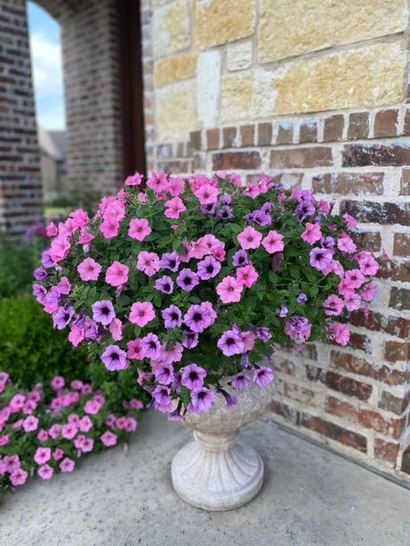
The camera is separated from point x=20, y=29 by 2.56 m.
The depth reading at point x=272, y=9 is 1.52 m.
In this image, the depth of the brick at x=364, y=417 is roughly 1.49 m.
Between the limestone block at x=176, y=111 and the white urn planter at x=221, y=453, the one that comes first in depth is the white urn planter.
